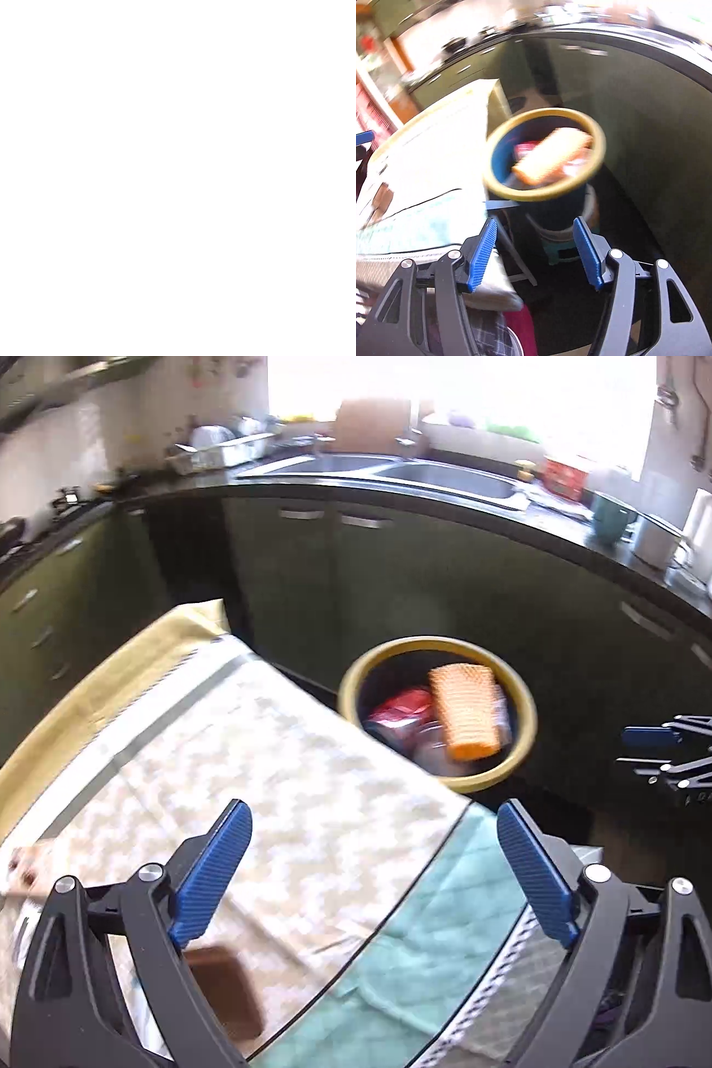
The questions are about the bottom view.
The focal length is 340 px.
In this image, the depth of the red wrapper at (405,703) is roughly 0.45 m.
In this image, the depth of the green quilted mat at (432,932) is roughly 0.19 m.
In this image, the depth of the sink at (443,478) is roughly 0.81 m.
